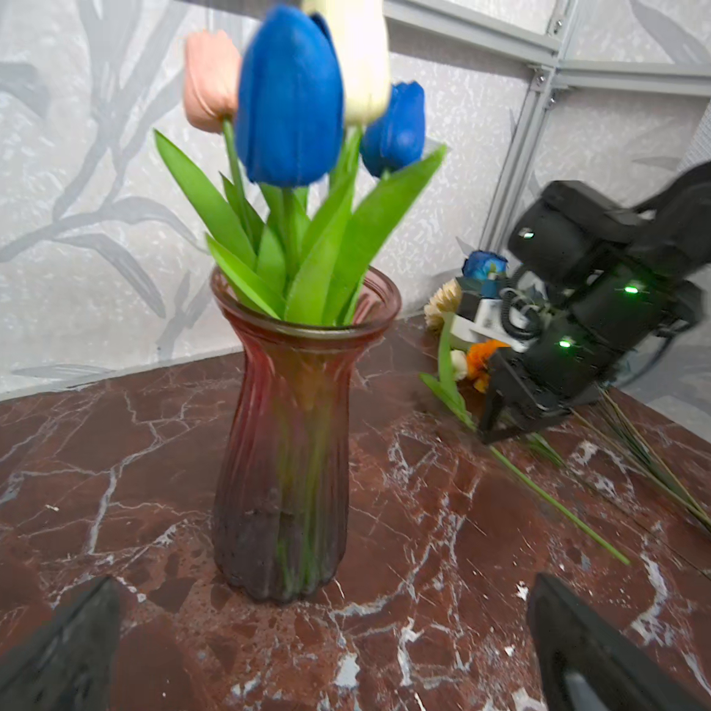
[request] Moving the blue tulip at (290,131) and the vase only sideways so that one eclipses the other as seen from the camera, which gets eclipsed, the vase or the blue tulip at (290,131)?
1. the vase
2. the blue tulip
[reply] 1
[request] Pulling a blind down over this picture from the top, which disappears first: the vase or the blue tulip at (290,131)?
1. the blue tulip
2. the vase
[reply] 1
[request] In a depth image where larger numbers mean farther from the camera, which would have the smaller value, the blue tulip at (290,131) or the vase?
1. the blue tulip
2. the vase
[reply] 1
